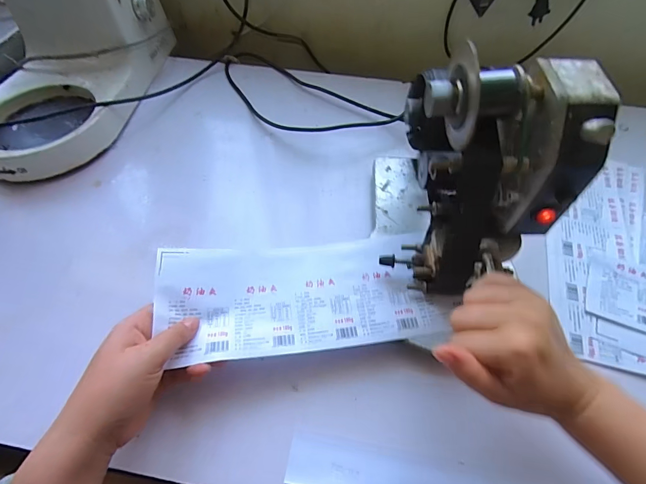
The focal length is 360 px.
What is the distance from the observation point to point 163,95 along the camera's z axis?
580 millimetres

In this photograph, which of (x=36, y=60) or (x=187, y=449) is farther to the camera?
(x=36, y=60)

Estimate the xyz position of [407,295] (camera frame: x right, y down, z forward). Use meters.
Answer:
(0.085, 0.054, 0.366)

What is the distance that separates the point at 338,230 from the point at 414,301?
133 millimetres

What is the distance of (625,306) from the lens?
0.38 meters

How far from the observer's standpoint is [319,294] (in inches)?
14.39

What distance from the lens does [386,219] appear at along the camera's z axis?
42.3cm

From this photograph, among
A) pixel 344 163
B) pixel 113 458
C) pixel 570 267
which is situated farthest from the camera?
pixel 344 163

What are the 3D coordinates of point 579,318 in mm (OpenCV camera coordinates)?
(266, 79, 377)

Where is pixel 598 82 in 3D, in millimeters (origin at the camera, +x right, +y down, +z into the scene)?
(195, -113, 257)

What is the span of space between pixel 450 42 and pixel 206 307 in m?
0.59

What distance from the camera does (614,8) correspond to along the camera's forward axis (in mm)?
538

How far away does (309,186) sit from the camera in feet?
1.58

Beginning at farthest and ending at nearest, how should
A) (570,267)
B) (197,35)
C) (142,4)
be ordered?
(197,35) → (142,4) → (570,267)

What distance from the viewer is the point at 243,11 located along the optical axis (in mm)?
611

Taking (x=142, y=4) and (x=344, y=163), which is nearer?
(x=344, y=163)

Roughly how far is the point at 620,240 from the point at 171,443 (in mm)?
524

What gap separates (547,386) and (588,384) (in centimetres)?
4.1

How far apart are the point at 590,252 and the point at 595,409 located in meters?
0.23

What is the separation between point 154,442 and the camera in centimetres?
30.0

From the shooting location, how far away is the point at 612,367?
0.35m

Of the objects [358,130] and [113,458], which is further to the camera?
[358,130]

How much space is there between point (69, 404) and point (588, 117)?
0.42m
